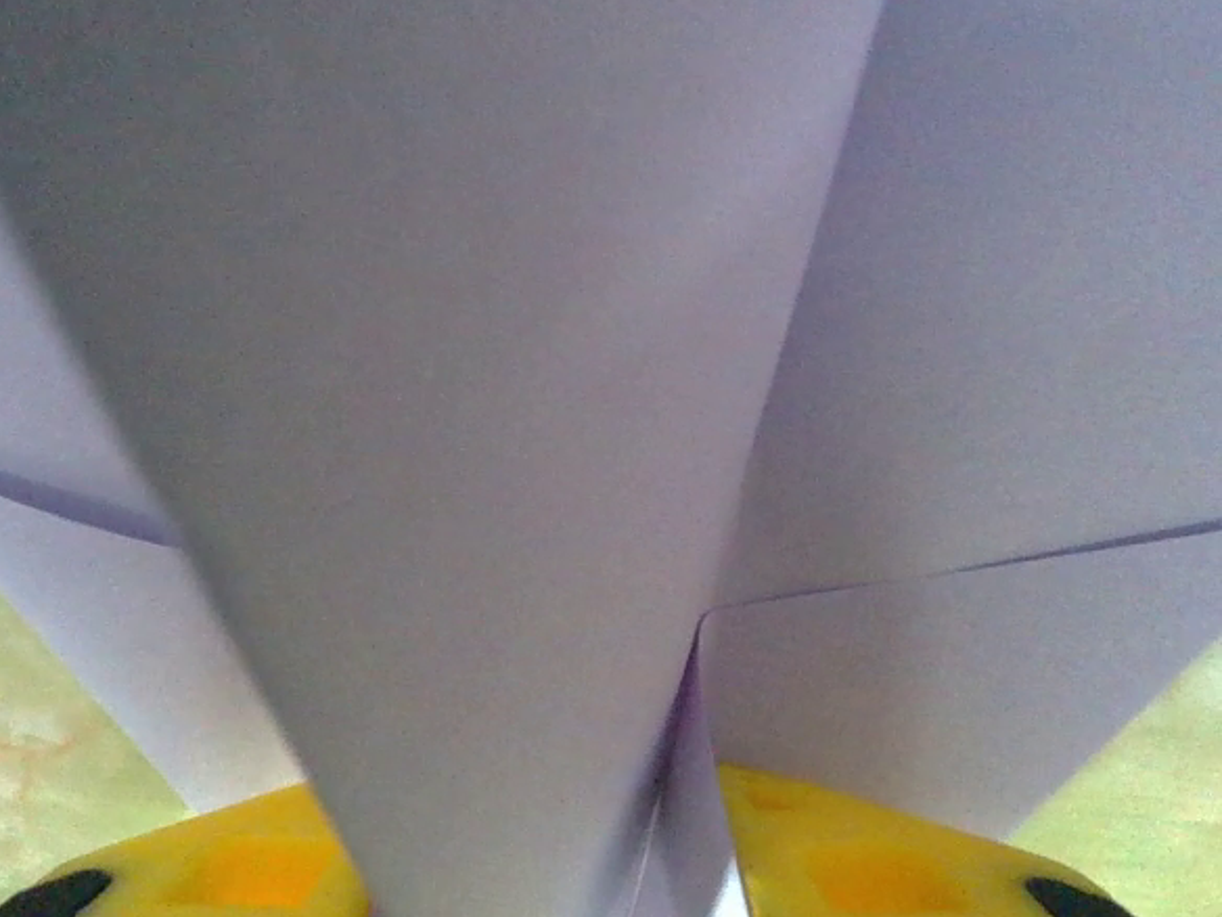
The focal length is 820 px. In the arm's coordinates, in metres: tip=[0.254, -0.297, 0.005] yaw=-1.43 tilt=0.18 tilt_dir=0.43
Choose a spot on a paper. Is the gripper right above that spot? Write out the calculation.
Paper: pixel (944, 700)
Spot straight below the gripper: (561, 742)
Error right in the image ~ 0.037 m
Error up in the image ~ 0.015 m
Image right, in the arm's axes = (cos(yaw), sin(yaw)) = (cos(-1.43), sin(-1.43)) = (0.140, -0.990)
Image up, in the arm's axes = (-sin(yaw), cos(yaw)) = (0.990, 0.140)
Move = error right * image right + error up * image up = 0.037 * (0.140, -0.990) + 0.015 * (0.990, 0.140) = (0.020, -0.035) m
Goal = tip + move = (0.254, -0.297) + (0.020, -0.035) = (0.274, -0.332) m
Length of the move = sqrt(0.020**2 + (-0.035)**2) = 0.040 m
Lined up (within 0.02 m)? 0.040 >= 0.02, so no
